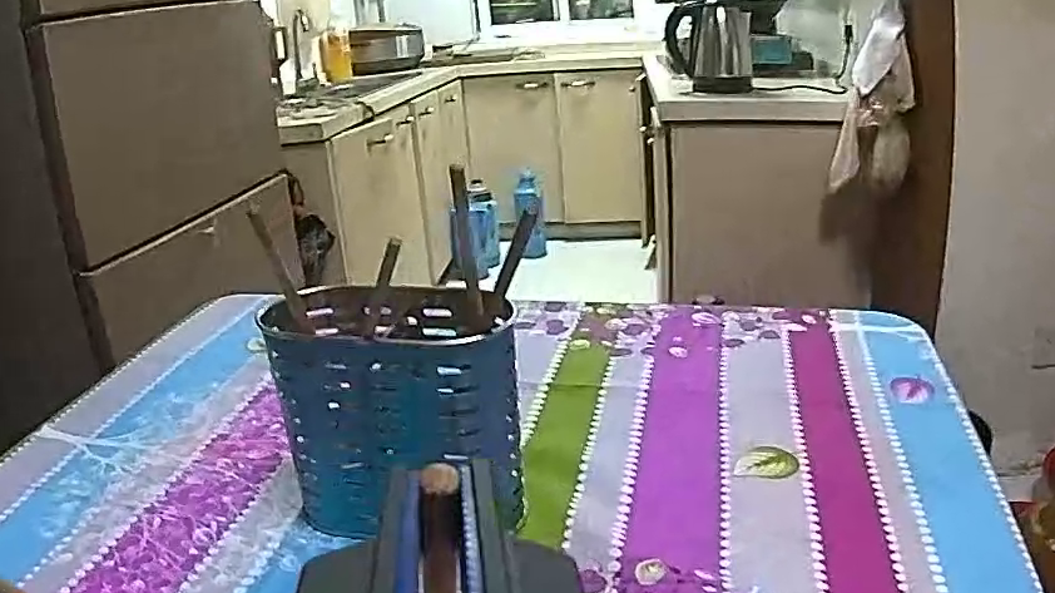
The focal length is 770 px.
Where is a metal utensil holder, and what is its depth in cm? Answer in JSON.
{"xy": [425, 389], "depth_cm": 41.8}
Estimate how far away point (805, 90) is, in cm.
172.3
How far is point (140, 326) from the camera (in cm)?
110.0
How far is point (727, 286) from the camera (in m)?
1.774
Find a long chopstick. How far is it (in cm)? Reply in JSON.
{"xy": [300, 316], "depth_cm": 44.7}
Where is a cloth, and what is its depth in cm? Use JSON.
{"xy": [773, 485], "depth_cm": 46.8}
